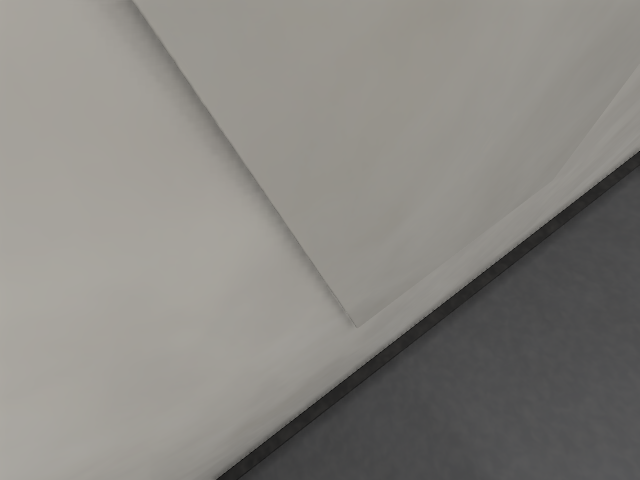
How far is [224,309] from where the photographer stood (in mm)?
318

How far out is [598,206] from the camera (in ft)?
4.740

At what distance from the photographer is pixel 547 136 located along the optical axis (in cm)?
47.6

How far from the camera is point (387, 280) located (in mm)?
544

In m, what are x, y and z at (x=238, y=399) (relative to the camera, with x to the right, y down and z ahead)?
(-0.186, 0.364, 0.596)

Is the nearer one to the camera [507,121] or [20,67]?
[20,67]

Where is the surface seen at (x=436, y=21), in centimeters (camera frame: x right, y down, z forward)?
(8.4, -15.7, 18.8)

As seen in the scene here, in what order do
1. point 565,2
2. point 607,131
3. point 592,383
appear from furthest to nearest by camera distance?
1. point 592,383
2. point 607,131
3. point 565,2

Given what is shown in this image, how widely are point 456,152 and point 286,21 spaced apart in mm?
274

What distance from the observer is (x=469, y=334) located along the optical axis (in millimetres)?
1308

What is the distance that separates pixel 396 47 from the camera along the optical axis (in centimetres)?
18.5

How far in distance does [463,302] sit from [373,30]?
144.9 cm

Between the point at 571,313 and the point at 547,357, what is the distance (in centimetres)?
25.2

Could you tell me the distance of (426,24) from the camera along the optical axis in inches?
7.29

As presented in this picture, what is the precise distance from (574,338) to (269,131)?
1659 mm

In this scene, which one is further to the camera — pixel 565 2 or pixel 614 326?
pixel 614 326

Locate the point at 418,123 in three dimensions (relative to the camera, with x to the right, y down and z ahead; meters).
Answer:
(0.096, -0.113, 0.254)

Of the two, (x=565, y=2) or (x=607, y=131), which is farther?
(x=607, y=131)

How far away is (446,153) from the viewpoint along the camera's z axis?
0.322 metres

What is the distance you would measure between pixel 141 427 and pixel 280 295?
32.3cm

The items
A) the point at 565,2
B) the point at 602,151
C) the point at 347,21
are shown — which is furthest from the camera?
the point at 602,151

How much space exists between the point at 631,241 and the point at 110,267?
6.792ft

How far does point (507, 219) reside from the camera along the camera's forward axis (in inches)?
33.33
